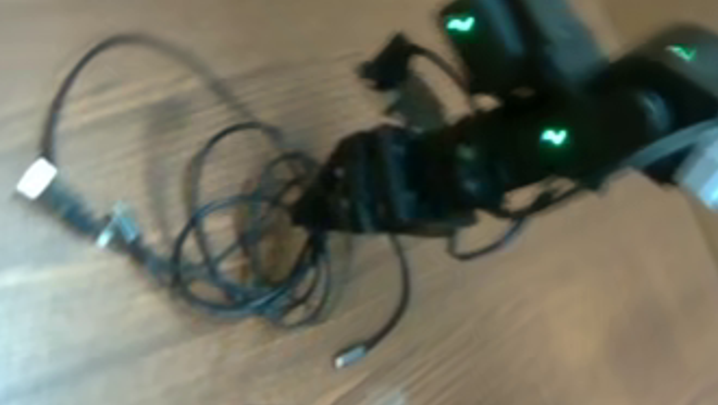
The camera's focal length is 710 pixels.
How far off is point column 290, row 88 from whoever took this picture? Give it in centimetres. 63.5
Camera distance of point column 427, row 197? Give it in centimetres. 45.7
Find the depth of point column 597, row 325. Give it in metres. 0.803
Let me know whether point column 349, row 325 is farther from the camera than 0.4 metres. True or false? True.
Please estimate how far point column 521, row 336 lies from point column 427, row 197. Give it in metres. 0.324
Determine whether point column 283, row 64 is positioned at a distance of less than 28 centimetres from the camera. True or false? False.
